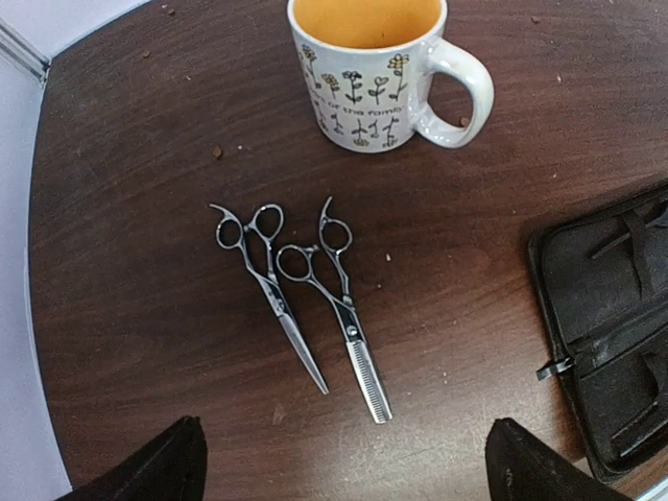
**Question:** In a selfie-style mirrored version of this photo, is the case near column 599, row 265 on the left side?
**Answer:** Yes.

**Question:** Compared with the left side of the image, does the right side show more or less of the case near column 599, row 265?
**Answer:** More.

